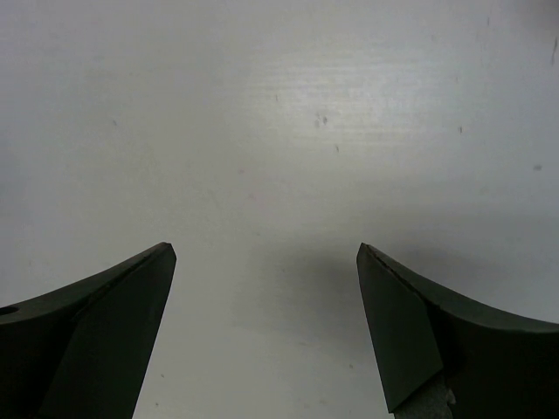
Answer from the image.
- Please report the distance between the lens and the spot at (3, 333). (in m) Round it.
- 0.06 m.
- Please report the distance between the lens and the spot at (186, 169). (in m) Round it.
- 0.29 m.
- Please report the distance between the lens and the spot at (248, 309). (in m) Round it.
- 0.29 m.
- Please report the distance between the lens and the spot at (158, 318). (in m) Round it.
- 0.13 m.
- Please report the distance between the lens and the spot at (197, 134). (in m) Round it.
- 0.28 m.
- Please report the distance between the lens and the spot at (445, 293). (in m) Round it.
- 0.09 m.
